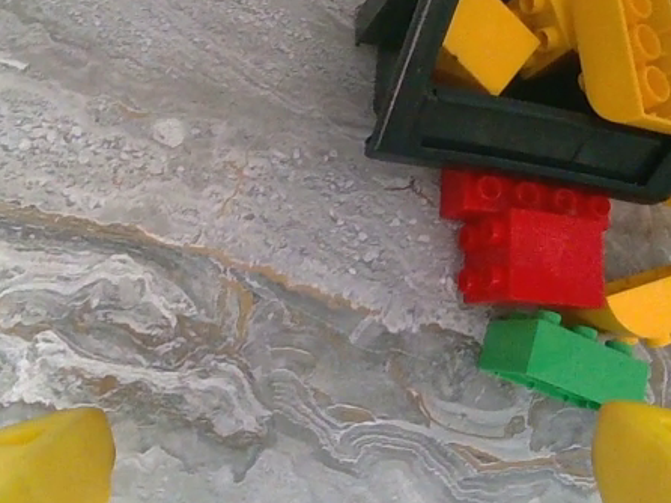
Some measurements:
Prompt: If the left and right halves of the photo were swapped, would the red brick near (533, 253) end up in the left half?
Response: yes

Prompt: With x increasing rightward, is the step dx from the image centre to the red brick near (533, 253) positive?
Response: yes

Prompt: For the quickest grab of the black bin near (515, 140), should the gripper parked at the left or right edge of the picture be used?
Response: right

